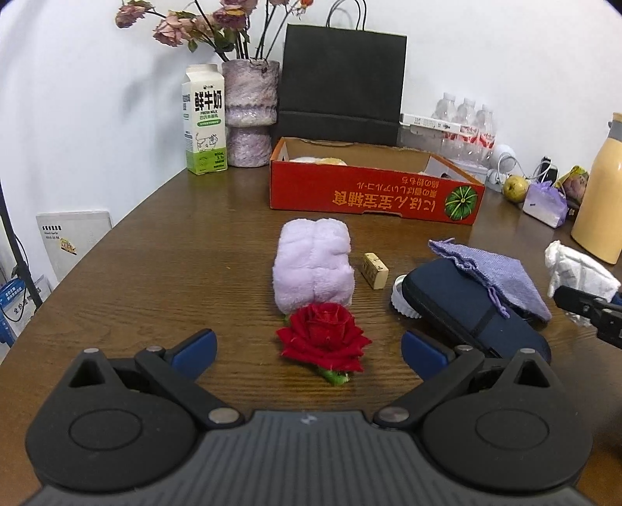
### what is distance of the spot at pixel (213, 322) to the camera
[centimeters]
The camera is 21.7 cm from the spot at pixel (213, 322).

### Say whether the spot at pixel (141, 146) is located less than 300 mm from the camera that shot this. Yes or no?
No

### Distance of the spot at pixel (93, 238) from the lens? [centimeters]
80.3 cm.

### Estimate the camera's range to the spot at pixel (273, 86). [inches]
20.7 in.

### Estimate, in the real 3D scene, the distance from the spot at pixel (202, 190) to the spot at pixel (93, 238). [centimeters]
It's about 65.6 cm.

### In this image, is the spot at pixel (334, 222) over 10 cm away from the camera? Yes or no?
Yes

